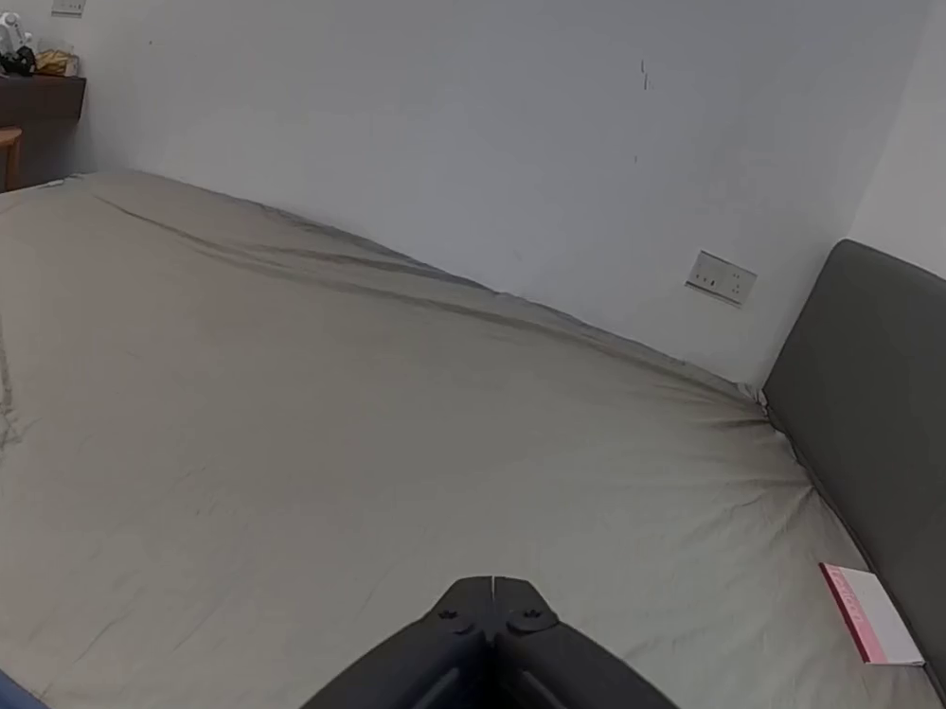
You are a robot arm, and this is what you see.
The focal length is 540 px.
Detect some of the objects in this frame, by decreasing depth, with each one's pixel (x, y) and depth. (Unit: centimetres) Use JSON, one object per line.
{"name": "white wall socket", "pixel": [710, 274], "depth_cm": 132.9}
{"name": "pink and white book", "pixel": [880, 633], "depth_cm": 61.1}

